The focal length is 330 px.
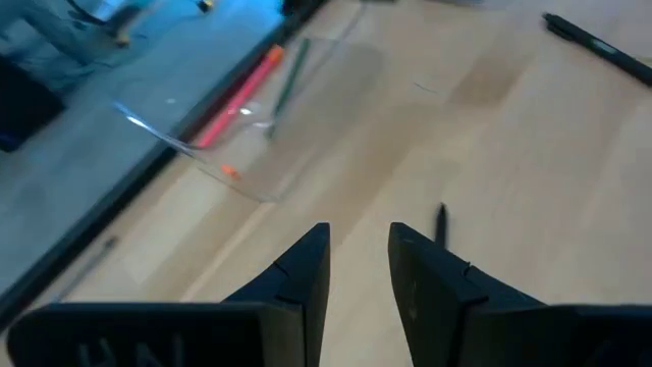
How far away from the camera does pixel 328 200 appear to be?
30.9 cm

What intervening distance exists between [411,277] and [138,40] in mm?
3187

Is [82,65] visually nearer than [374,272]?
No

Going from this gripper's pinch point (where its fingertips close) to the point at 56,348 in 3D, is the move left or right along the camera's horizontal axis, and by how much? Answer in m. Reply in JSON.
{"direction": "left", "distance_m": 0.040}

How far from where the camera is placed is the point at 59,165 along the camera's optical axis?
1.979 metres

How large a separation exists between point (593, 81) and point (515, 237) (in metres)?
0.175

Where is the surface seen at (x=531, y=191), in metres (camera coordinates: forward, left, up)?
(0.262, -0.162, -0.003)

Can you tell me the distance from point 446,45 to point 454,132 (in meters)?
0.125

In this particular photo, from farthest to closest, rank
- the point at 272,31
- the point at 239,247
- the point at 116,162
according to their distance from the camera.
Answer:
the point at 116,162 → the point at 272,31 → the point at 239,247

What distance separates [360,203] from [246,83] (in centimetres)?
24.3

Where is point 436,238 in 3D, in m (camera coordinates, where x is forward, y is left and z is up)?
(0.262, -0.086, -0.041)

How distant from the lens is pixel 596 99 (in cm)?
28.7

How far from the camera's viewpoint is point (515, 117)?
299 millimetres

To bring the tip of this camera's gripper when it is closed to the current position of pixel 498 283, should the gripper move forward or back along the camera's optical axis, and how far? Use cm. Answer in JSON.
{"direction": "back", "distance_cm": 4.2}

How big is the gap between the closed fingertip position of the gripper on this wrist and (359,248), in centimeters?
17.1

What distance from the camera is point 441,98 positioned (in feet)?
1.098

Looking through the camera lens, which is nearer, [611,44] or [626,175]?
[626,175]

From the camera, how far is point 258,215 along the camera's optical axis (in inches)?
12.64

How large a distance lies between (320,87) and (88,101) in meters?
2.605

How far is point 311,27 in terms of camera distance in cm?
46.0

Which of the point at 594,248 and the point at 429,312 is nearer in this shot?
the point at 429,312

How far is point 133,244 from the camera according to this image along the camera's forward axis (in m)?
0.345

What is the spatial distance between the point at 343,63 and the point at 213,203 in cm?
22.5

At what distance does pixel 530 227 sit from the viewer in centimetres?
24.8

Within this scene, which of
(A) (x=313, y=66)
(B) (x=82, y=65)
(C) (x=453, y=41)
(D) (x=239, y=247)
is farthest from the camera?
(B) (x=82, y=65)

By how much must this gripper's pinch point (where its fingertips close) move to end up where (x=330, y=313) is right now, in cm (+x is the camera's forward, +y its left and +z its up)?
(14.6, 0.9, -7.9)

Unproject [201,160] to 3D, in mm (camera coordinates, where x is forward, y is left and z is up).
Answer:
(383, 149, 31)
